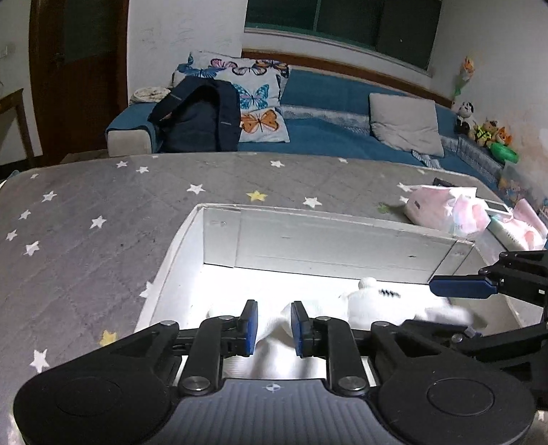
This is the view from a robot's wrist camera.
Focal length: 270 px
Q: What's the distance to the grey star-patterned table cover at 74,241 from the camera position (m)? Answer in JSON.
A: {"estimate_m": 0.248}
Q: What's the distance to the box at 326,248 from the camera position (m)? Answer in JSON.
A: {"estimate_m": 0.234}
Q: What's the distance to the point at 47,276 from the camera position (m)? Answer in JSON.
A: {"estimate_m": 0.205}
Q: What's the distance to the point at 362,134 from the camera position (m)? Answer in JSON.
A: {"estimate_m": 1.698}
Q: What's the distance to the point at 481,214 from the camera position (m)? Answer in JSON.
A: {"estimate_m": 0.320}
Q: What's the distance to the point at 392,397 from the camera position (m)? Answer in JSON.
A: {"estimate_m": 0.047}
